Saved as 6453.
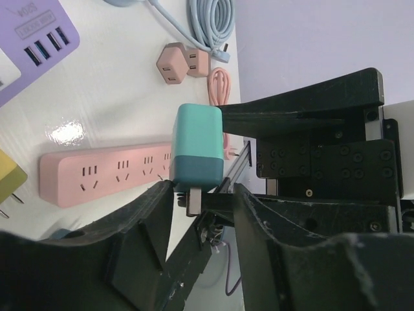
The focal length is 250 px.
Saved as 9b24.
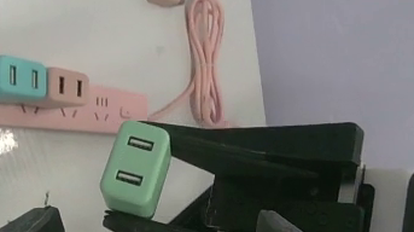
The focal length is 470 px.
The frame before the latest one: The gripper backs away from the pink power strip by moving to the right.
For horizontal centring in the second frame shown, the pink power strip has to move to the right.
